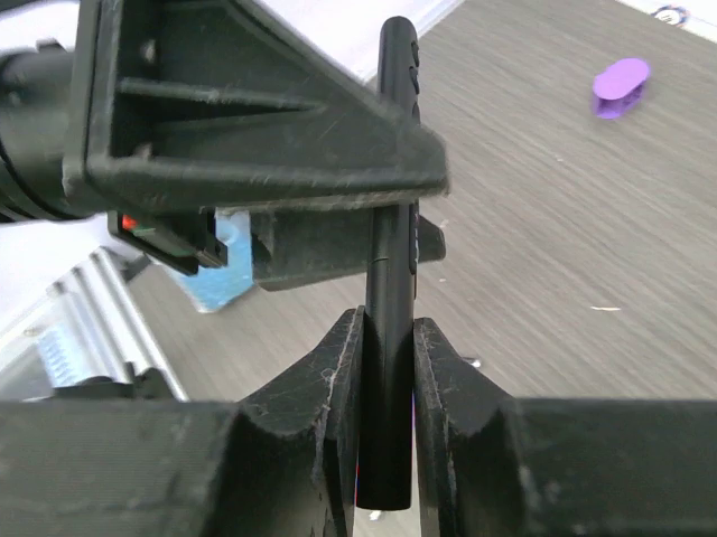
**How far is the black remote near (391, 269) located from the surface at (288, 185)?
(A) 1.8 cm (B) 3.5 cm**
(B) 3.5 cm

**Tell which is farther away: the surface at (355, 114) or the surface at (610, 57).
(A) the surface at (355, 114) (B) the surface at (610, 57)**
(B) the surface at (610, 57)

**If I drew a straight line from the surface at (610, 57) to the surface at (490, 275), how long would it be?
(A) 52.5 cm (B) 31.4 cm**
(B) 31.4 cm

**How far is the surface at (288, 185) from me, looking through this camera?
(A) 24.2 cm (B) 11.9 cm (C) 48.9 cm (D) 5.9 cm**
(B) 11.9 cm

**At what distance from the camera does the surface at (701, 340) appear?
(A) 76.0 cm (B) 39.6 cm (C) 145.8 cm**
(B) 39.6 cm

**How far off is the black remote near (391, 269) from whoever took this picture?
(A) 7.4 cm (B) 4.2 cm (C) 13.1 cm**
(C) 13.1 cm

